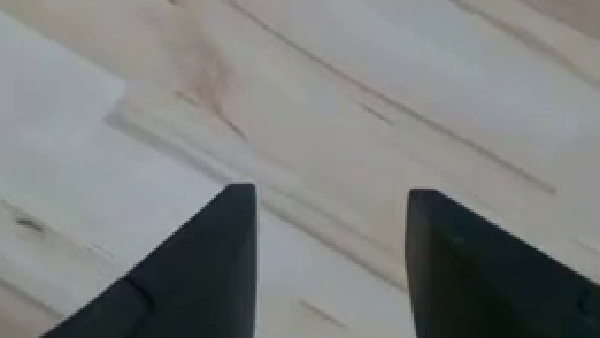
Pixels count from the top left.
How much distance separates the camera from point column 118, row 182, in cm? Roughly 31.4 cm.
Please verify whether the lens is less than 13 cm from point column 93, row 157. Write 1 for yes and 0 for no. 0
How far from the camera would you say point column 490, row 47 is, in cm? I'd estimate 35.1 cm.
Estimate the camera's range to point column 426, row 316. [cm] 9.7 cm or so.
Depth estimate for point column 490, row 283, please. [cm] Looks like 7.6 cm.
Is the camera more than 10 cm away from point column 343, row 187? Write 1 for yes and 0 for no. 1
